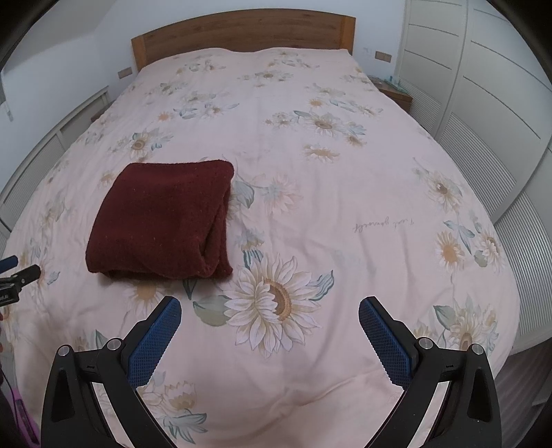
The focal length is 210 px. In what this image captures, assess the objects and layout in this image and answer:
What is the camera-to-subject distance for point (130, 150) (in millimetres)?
512

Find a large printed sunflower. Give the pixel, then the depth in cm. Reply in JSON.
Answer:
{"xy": [276, 296], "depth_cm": 28.4}

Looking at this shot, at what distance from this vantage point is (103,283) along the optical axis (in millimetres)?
284

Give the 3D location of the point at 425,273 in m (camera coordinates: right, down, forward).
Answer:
(0.260, 0.067, 0.290)

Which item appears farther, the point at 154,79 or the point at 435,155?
the point at 154,79

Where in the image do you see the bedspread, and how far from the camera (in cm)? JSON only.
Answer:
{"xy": [345, 179], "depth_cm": 40.9}

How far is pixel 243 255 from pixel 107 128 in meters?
0.96

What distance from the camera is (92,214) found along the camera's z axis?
373mm

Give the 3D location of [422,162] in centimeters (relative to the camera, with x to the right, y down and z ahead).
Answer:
(42.2, -20.3, 46.4)

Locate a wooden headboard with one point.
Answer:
(242,32)

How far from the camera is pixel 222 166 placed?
335mm

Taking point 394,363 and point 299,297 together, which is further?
point 299,297

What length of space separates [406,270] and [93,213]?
0.67 metres

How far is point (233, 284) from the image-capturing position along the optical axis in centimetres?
29.4

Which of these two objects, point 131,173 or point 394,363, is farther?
point 131,173

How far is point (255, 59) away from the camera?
101.4 centimetres

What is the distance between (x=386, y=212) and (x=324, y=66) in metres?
1.16

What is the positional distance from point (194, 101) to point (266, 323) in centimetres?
86.8

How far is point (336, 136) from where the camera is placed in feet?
1.66

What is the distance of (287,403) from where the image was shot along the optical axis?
20.3 centimetres
